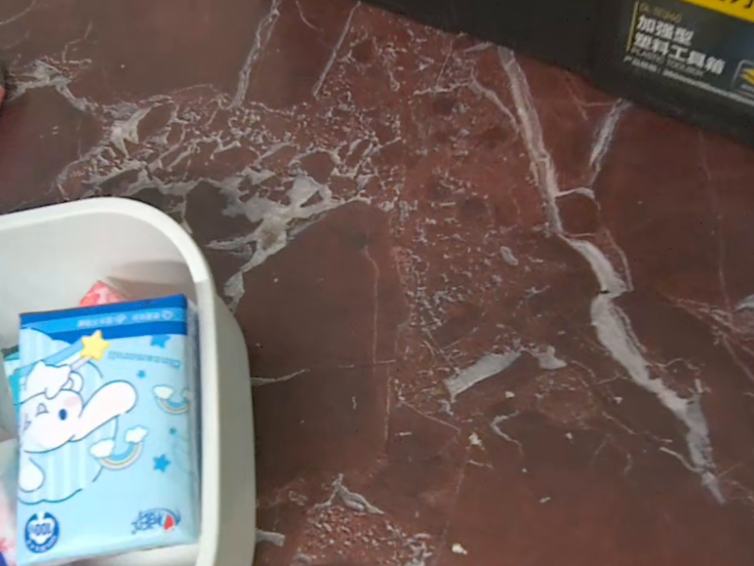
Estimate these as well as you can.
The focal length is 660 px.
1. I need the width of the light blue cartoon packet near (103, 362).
5.4 cm
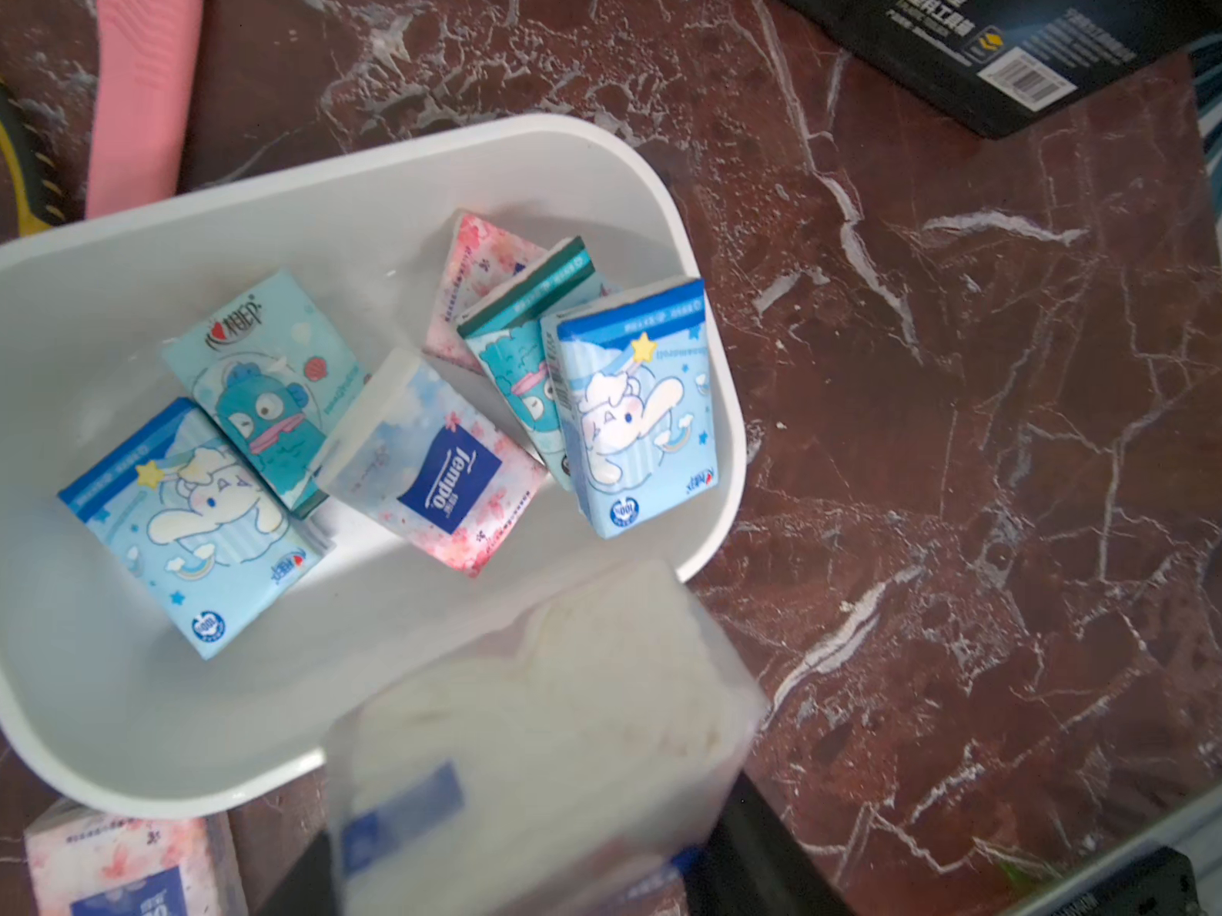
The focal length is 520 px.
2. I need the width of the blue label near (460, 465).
2.5 cm
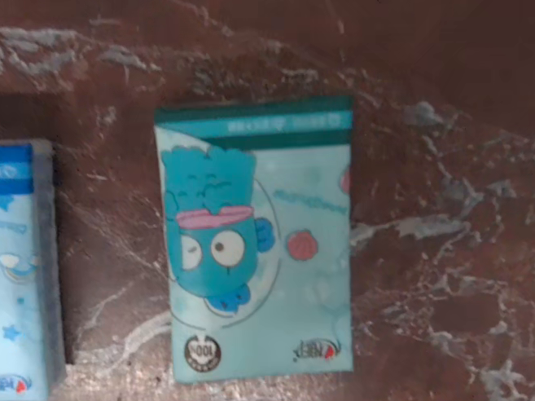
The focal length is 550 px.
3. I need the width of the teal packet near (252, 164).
5.0 cm
